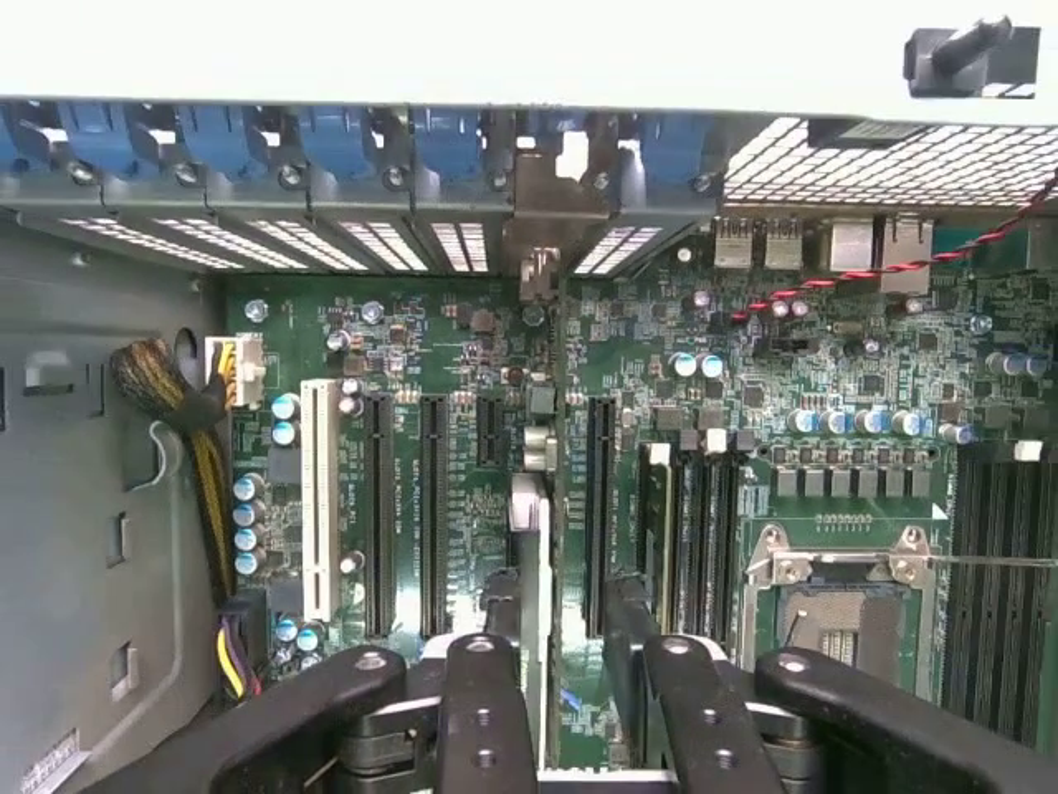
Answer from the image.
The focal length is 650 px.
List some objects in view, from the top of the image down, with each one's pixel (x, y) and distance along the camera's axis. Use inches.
- blue plastic clip: [113, 138]; 4.5 in
- blue plastic clip: [336, 139]; 4.5 in
- blue plastic clip: [230, 141]; 4.5 in
- blue plastic clip: [447, 141]; 4.6 in
- blue plastic clip: [671, 146]; 4.6 in
- black yellow cable bundle: [146, 373]; 6.6 in
- black expansion slot: [433, 409]; 9.4 in
- black expansion slot: [602, 412]; 9.3 in
- silver capacitor: [802, 420]; 9.4 in
- silver capacitor: [832, 422]; 9.4 in
- white expansion slot: [319, 425]; 8.9 in
- black expansion slot: [490, 430]; 9.4 in
- green motherboard: [771, 475]; 9.7 in
- silver capacitor: [248, 487]; 9.2 in
- black expansion slot: [377, 497]; 9.5 in
- black expansion slot: [1004, 508]; 9.8 in
- silver capacitor: [250, 513]; 9.2 in

